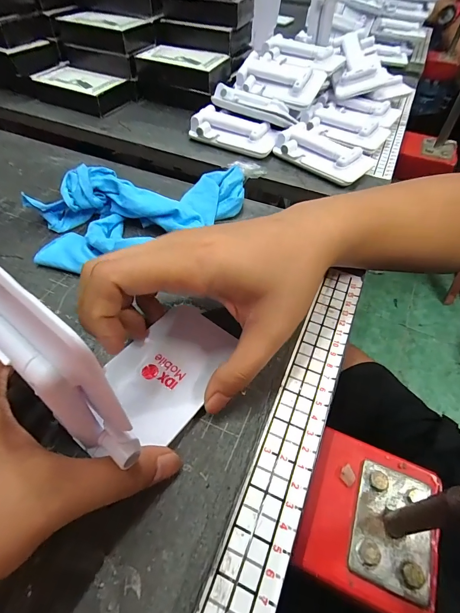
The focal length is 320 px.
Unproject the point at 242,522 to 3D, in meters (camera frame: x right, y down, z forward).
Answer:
(0.006, 0.110, 0.165)

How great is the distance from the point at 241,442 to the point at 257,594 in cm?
6.7

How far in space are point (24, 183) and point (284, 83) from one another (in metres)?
0.34

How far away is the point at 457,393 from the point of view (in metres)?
1.09

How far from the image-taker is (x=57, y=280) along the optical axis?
0.868ft

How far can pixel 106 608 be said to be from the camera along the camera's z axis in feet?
0.47

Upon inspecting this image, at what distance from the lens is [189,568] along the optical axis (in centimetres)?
15.2

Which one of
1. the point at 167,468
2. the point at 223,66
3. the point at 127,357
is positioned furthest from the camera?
the point at 223,66

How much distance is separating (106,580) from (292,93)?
492 millimetres

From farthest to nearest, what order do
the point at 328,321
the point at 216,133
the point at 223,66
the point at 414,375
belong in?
the point at 414,375 → the point at 223,66 → the point at 216,133 → the point at 328,321

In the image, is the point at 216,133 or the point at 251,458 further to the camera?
the point at 216,133

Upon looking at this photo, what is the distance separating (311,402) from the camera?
205 millimetres

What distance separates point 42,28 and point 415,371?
129.9cm

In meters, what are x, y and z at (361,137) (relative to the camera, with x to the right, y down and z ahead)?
(0.161, -0.208, 0.394)

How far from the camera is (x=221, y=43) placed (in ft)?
1.48

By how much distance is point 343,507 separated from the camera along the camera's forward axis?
0.19 meters

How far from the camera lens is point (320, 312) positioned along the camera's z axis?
0.25 metres

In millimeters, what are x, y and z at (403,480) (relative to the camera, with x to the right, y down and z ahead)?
(107, 106, 198)

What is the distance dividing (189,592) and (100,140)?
468 mm

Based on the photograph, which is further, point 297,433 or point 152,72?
point 152,72

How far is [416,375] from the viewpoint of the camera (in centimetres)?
111.7

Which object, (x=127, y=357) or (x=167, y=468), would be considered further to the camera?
(x=127, y=357)

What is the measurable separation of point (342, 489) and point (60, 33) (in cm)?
64.4
